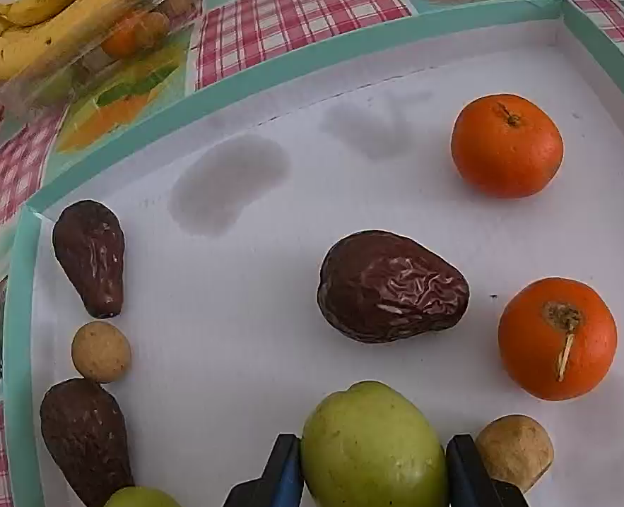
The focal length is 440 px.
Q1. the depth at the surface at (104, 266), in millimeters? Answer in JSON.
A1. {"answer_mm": 176}

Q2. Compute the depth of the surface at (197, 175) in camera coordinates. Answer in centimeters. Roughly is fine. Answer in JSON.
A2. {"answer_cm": 20}

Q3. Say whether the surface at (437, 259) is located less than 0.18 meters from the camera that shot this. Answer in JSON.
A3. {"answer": true}

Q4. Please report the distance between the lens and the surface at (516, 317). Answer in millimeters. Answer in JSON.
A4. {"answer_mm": 110}

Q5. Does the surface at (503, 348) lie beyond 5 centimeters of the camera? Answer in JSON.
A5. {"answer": true}

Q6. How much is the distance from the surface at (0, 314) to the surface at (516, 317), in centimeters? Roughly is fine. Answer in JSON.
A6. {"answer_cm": 28}

